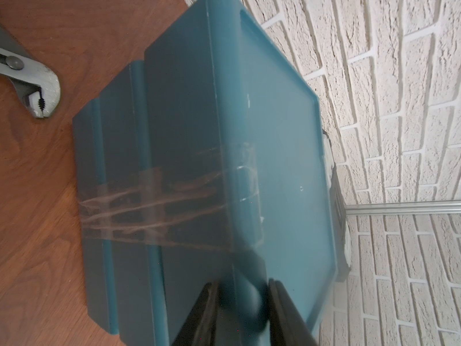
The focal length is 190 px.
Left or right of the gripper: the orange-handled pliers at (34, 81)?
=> left
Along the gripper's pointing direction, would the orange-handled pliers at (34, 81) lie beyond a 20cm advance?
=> nope
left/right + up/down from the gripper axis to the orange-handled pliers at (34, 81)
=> left by 20.7cm and up by 7.9cm
